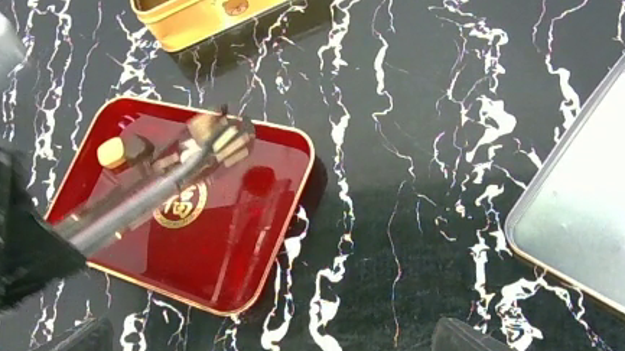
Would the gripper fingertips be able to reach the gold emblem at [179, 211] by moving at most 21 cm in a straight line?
no
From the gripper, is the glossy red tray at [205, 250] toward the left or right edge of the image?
left
